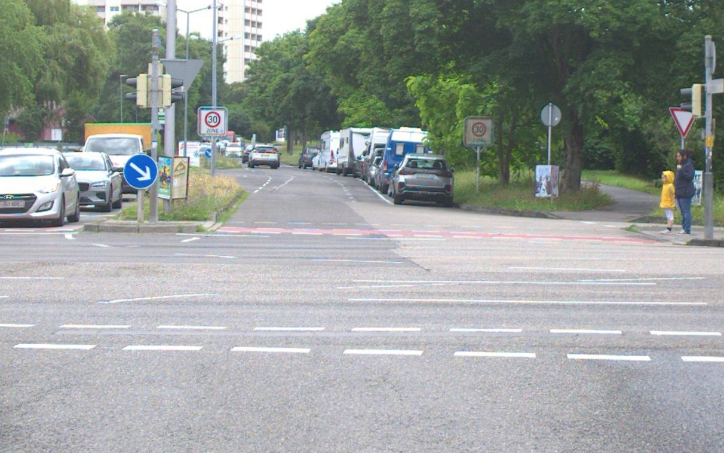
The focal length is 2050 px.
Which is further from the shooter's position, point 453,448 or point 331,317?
point 331,317

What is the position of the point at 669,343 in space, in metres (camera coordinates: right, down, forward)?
(2.07, 0.78, 13.82)

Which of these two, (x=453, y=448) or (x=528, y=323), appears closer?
(x=453, y=448)

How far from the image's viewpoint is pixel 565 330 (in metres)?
15.0

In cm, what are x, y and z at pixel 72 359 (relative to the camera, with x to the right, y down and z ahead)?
(-177, 81, 1250)

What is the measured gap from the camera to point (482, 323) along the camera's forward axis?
15.7 m

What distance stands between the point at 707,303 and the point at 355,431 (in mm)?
8791

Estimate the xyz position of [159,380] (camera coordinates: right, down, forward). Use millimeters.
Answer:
(-1143, 862, 11548)

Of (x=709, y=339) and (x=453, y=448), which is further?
(x=709, y=339)

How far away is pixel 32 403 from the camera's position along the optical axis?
35.2 ft

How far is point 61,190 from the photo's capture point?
37499 millimetres

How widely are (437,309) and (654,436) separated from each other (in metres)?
7.60

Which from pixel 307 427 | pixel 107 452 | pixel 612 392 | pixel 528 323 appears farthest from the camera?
pixel 528 323

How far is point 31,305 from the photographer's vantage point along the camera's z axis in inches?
684

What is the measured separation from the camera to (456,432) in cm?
989

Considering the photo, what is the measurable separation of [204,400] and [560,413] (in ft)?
6.13

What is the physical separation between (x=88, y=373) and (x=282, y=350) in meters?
1.77

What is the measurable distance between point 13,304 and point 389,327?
3698 mm

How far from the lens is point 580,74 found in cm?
5938

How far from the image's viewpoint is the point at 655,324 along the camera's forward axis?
1588cm

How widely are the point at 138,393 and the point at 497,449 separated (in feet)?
8.29

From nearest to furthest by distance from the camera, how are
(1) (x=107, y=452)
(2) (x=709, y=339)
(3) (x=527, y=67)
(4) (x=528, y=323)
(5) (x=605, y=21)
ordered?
(1) (x=107, y=452), (2) (x=709, y=339), (4) (x=528, y=323), (5) (x=605, y=21), (3) (x=527, y=67)

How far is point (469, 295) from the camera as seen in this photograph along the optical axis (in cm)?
1917
